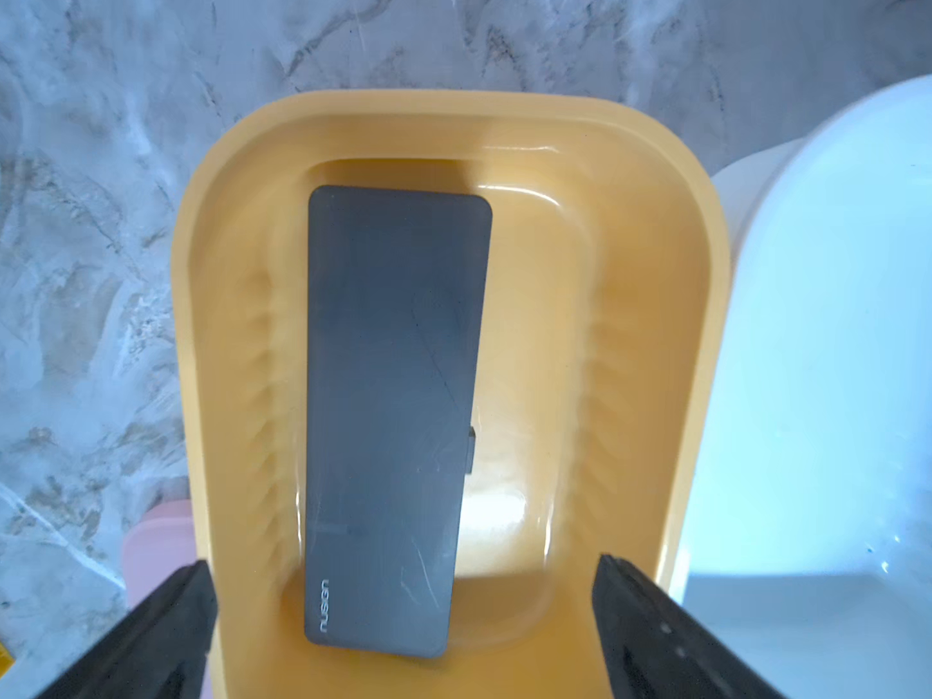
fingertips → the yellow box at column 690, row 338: 10.4 centimetres
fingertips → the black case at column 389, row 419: 7.7 centimetres
